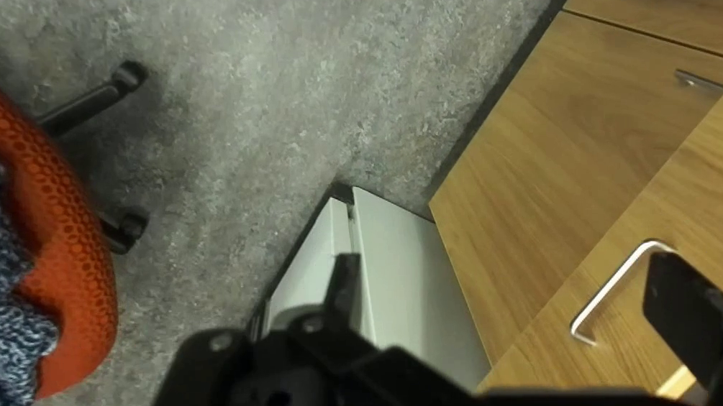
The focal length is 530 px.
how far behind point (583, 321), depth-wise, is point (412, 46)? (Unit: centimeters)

About 61.1 cm

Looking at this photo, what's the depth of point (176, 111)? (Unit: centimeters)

About 110.6 cm

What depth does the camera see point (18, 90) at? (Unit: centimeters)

About 107.5 cm

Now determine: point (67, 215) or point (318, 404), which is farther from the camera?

Point (67, 215)

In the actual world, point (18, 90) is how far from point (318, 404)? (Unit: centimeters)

About 118.9 cm

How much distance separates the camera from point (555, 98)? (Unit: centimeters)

About 82.1 cm

